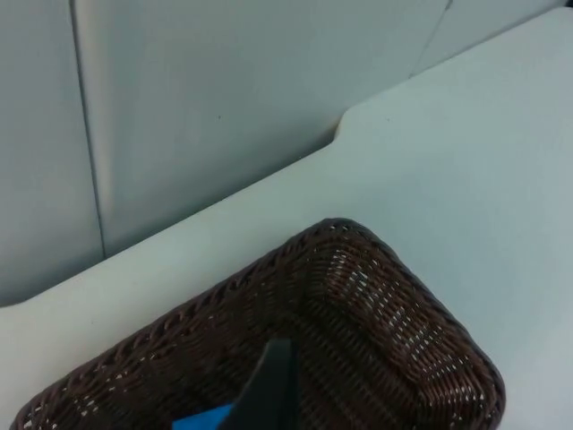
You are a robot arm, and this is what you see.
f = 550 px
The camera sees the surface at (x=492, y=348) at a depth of 19.2 inches.
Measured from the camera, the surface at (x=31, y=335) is 16.1 inches away.
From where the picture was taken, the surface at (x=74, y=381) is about 13.1 inches away.
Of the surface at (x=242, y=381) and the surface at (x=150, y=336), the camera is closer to the surface at (x=150, y=336).
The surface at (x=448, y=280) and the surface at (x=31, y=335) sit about 14.1 inches from each other.
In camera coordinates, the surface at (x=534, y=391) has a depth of 18.7 inches.
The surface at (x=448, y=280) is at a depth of 20.4 inches.
